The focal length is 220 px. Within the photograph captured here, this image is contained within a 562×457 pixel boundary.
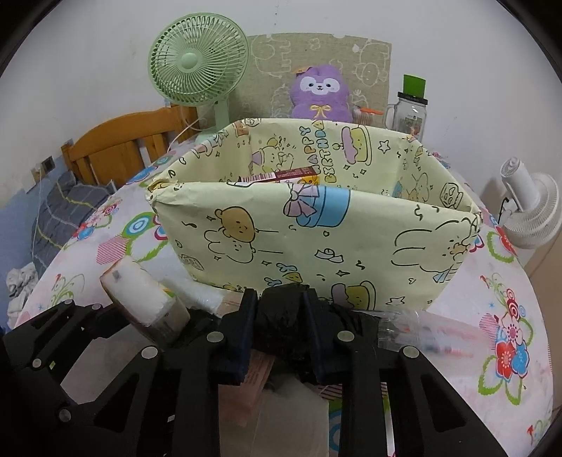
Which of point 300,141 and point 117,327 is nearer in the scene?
point 117,327

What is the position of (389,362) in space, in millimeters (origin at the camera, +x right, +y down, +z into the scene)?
(40, 45, 63)

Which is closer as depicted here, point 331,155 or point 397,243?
point 397,243

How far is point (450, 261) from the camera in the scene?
0.095 m

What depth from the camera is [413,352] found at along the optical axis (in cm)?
6.2

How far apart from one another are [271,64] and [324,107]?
0.731 feet

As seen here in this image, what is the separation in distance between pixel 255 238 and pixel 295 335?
5.3 centimetres

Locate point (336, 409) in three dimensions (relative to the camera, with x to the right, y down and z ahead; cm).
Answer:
(3.5, 10.4, 10.1)

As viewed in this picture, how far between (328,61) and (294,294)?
0.579 metres

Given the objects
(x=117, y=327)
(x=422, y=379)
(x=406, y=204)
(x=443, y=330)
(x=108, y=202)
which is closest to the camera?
(x=422, y=379)

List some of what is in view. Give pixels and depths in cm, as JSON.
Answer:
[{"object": "black bag", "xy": [281, 323], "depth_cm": 10.2}, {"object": "plush toy", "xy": [321, 93], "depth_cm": 38.8}, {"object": "flat packet", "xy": [278, 175], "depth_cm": 18.6}, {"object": "jar", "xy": [409, 112], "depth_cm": 34.0}, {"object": "box", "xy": [316, 239], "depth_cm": 10.5}]

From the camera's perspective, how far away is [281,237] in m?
0.108

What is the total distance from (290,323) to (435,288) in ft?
0.320

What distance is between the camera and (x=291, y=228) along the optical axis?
0.103 metres

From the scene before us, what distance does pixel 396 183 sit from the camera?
0.687 ft

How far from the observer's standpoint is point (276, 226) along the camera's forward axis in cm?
10.3

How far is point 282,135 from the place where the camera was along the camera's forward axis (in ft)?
0.696

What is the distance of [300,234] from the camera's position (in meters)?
0.104
